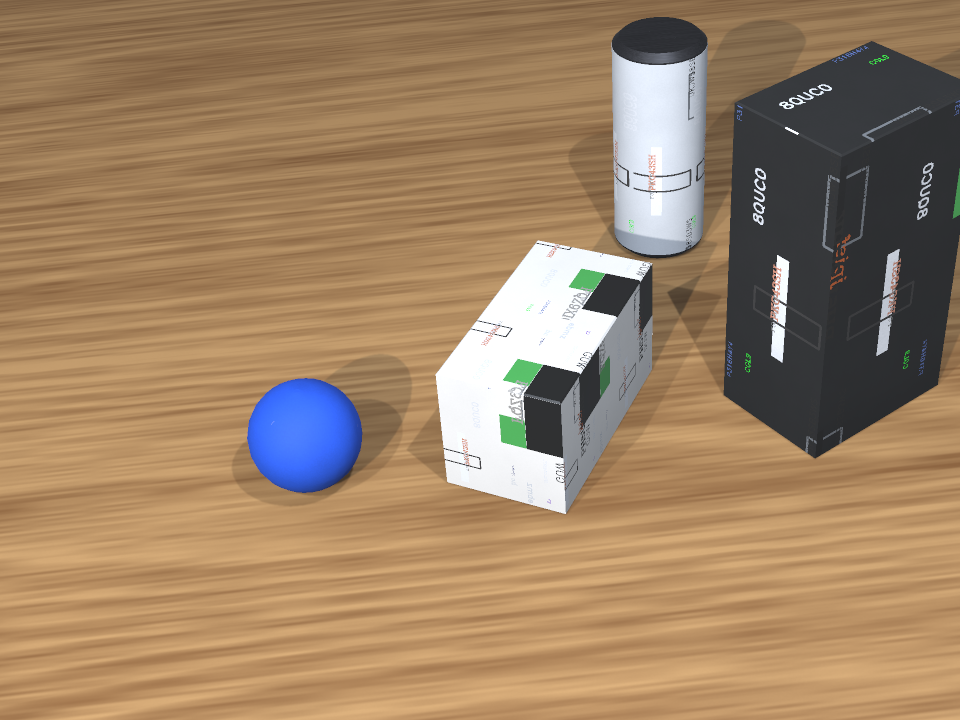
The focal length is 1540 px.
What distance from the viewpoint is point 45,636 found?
707 millimetres

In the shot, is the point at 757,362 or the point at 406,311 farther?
the point at 406,311

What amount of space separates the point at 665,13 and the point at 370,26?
0.23 meters

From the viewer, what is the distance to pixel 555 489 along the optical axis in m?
0.74

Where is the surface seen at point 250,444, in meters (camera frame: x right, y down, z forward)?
(-0.112, 0.041, 0.752)

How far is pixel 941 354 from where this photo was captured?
792 millimetres

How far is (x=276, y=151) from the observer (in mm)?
1048

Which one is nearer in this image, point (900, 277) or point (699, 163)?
point (900, 277)

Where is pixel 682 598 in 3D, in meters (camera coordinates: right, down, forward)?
(0.092, 0.108, 0.699)

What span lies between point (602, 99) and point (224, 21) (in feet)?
1.09

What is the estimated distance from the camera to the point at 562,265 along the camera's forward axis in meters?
0.79

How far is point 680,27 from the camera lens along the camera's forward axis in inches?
33.73

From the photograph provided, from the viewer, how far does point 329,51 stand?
116.3 cm

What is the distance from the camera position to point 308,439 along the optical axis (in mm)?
736

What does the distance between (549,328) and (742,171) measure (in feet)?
0.39

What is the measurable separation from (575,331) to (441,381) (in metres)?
0.07

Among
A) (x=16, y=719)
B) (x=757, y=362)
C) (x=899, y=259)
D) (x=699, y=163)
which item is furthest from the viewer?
(x=699, y=163)

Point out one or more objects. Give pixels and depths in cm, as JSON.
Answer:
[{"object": "can", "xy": [659, 135], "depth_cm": 86.0}, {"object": "ball", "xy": [304, 435], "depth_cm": 73.6}]
